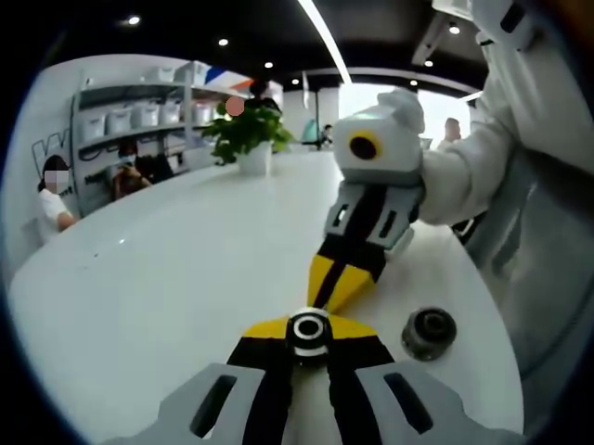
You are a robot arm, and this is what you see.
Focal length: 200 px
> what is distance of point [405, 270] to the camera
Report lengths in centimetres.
Along the camera's viewing axis, point [405, 270] is 19.2 cm out.
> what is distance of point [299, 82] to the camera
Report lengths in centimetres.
Along the camera's viewing axis, point [299, 82] is 412.1 cm out.
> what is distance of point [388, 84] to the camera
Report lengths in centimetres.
Along the camera's viewing axis, point [388, 84] is 368.1 cm out.
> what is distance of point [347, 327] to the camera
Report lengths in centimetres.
Along the camera's viewing axis, point [347, 327] is 9.3 cm out.
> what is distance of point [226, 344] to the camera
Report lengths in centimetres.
Along the camera's viewing axis, point [226, 344] is 11.9 cm out.
